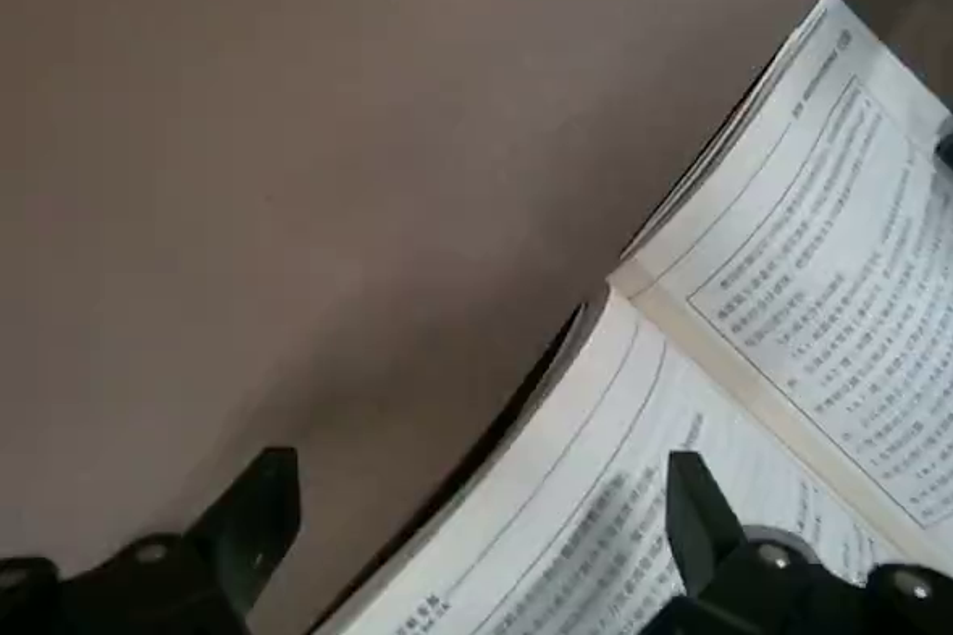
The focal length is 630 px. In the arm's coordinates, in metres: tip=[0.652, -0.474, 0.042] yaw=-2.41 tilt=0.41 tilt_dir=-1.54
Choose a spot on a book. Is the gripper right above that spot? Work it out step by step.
Book: at (813, 320)
Spot straight below the gripper: (477, 453)
Gap right in the image ≈ 0.115 m
Gap up in the image ≈ 0.038 m
Image right, in the arm's axes = (cos(yaw), sin(yaw)) = (cos(-2.41), sin(-2.41)) = (-0.744, -0.668)
Image up, in the arm's axes = (-sin(yaw), cos(yaw)) = (0.668, -0.744)
Move = gap right · image right + gap up · image up = 0.115 · (-0.744, -0.668) + 0.038 · (0.668, -0.744) = (-0.060, -0.105) m
Goal = tip + move = (0.652, -0.474) + (-0.060, -0.105) = (0.592, -0.579) m
Length of the move = √((-0.060)² + (-0.105)²) = 0.121 m
Lined up (within 0.02 m)? 0.121 ≥ 0.02, so no
